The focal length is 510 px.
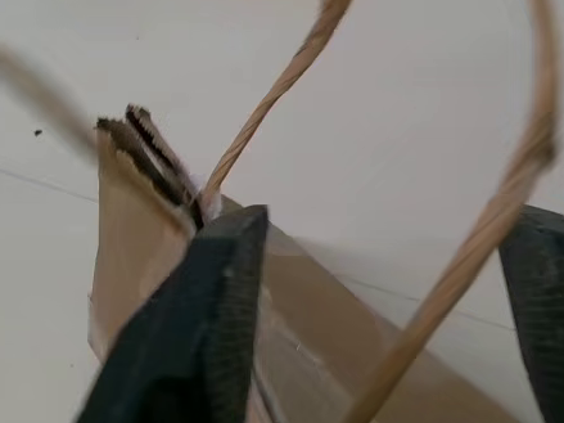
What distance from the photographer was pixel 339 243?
284mm

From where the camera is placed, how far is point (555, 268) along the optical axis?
0.072 m

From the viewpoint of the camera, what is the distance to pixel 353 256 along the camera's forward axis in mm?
275

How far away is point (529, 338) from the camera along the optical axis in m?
0.081

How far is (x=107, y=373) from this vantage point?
0.065 meters

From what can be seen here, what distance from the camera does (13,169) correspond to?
14.14 inches

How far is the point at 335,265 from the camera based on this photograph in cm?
27.4

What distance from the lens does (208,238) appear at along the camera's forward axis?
8.2cm
